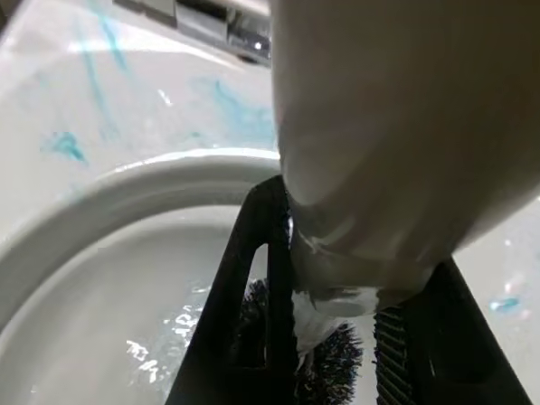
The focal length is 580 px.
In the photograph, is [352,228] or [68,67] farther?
[68,67]

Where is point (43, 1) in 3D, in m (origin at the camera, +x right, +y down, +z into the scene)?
(-0.121, -0.108, 0.317)

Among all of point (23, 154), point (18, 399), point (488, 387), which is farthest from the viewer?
point (18, 399)

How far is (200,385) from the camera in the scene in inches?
3.07

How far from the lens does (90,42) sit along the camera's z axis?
0.31 meters

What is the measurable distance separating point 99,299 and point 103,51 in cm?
15.0

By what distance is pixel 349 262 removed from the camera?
0.09m

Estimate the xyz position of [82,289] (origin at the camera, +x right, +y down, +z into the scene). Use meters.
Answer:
(-0.112, 0.052, 0.349)

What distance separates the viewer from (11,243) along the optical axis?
0.27 metres

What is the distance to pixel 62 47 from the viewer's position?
308 millimetres

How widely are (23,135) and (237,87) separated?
110 mm

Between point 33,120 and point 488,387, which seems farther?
point 33,120

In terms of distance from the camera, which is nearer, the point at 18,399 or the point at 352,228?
the point at 352,228

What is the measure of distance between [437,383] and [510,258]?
0.744 ft

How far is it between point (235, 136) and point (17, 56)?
0.12 m

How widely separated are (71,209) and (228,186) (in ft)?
0.27

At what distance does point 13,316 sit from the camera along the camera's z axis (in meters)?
0.32

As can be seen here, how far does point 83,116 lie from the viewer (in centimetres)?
29.5

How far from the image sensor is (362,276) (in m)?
0.09

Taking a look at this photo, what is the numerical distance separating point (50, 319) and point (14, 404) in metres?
0.05

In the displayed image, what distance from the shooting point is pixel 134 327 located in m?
0.39

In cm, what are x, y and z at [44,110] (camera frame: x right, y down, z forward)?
(-11.3, -4.6, 29.5)

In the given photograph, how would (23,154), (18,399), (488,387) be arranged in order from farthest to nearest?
(18,399) → (23,154) → (488,387)
